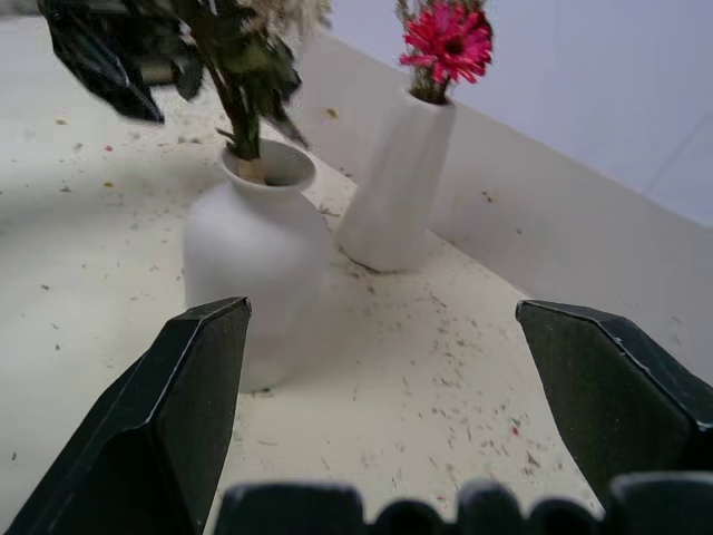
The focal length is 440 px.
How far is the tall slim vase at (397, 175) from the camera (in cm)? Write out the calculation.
True size ≈ 14.1 cm
Endpoints: (372, 268), (418, 99)
Apparent size = sqrt((418 - 372)^2 + (268 - 99)^2) = 175 px
Depth = focal length * true size / apparent size = 440 * 14.1 / 175 = 35.5 cm
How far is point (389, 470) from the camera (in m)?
0.26
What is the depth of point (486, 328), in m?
0.38
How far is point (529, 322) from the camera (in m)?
0.10
